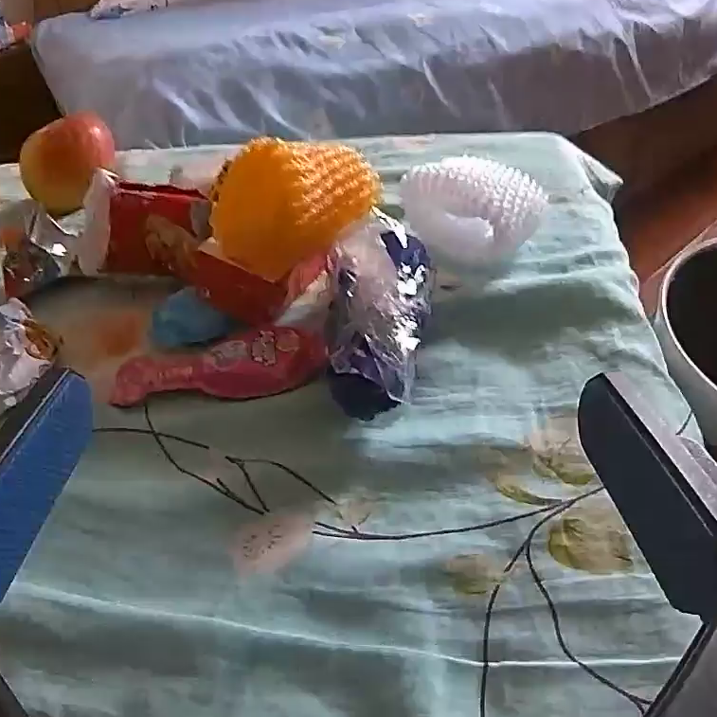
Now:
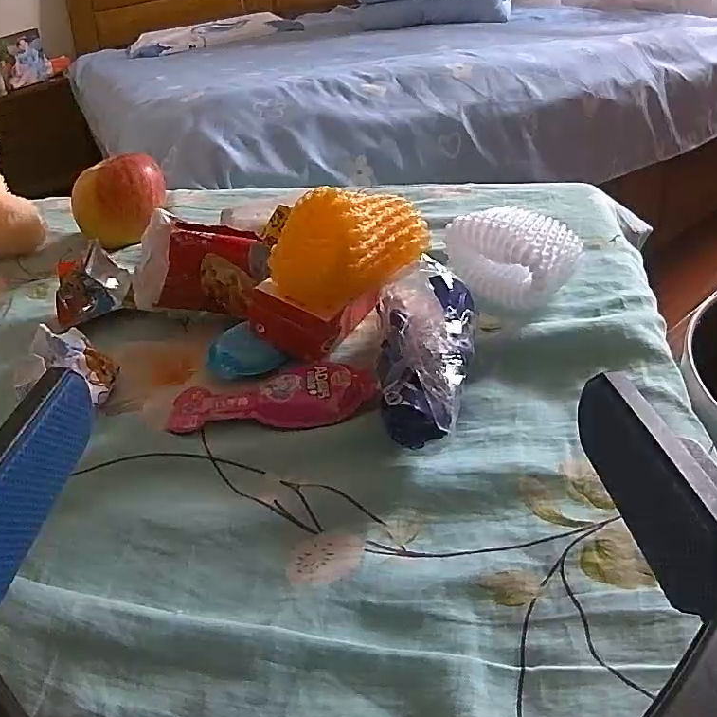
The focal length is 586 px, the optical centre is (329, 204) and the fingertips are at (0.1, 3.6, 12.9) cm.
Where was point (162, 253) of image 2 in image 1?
[103, 216]
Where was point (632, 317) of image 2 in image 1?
[602, 274]
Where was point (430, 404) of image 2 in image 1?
[380, 371]
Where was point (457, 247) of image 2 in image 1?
[414, 201]
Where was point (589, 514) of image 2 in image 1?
[557, 491]
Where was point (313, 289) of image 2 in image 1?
[256, 248]
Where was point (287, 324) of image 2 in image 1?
[232, 287]
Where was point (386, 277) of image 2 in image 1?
[335, 234]
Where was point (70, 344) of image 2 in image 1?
[9, 315]
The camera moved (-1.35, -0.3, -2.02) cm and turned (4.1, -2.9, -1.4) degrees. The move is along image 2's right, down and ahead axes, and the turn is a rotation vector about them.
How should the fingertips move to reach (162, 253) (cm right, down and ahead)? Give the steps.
Match in image 1: (103, 216)
Lens distortion: too large to triangulate
Depth: about 37.1 cm
Right of the camera: about -10.9 cm
Down from the camera: about 3.2 cm
Offset = (right, down, depth) - fingertips = (-10.9, 3.2, 37.1) - (0.1, 3.6, 12.9) = (-11.0, -0.4, 24.2) cm
If I closed now, would that point be between the fingertips? no
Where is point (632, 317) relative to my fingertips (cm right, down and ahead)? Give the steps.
Match in image 1: (602, 274)
Lens distortion: too large to triangulate
Depth: about 29.4 cm
Right of the camera: about 17.1 cm
Down from the camera: about 6.4 cm
Offset = (right, down, depth) - fingertips = (17.1, 6.4, 29.4) - (0.1, 3.6, 12.9) = (17.0, 2.8, 16.5) cm
If I closed now, would that point be between the fingertips? no
